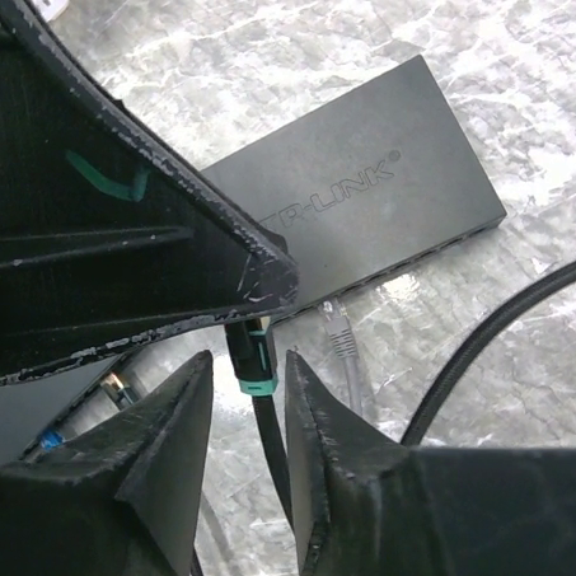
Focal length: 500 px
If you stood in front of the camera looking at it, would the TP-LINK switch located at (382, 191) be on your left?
yes

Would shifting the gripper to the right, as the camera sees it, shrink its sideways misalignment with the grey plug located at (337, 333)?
yes

